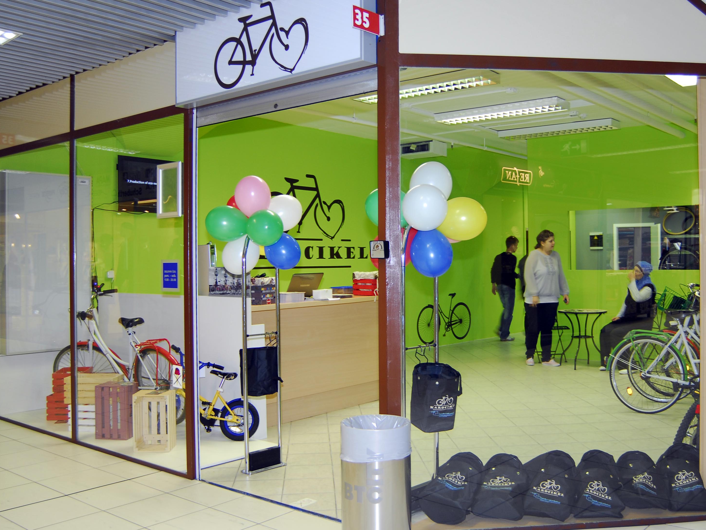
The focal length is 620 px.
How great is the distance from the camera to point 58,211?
5669 millimetres

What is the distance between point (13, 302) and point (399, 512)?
4.93 m

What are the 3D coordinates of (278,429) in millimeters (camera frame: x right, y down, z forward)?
(-544, 1205, 4553)

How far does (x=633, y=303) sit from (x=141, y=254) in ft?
11.1

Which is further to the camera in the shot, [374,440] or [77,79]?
[77,79]

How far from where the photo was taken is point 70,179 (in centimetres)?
522

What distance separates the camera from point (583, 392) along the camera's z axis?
3435mm

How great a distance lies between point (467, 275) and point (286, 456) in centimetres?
215

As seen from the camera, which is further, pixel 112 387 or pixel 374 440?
pixel 112 387

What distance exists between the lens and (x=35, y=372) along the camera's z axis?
19.8ft

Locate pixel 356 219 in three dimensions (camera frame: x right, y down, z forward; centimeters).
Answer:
(5, -65, 898)

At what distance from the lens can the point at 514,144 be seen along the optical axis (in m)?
3.52

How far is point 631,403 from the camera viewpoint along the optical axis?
3476mm

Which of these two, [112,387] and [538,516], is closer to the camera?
[538,516]

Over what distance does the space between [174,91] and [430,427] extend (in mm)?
2813

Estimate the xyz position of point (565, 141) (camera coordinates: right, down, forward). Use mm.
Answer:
(1213, -700, 3544)

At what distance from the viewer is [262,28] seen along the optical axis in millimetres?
3667

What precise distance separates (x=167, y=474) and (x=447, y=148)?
296 cm

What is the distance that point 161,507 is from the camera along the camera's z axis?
12.3ft

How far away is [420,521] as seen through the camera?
331 cm

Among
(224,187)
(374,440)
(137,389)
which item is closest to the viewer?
(374,440)

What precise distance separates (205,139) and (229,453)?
372 cm

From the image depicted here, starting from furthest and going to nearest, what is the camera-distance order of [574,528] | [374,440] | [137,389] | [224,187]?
1. [224,187]
2. [137,389]
3. [574,528]
4. [374,440]
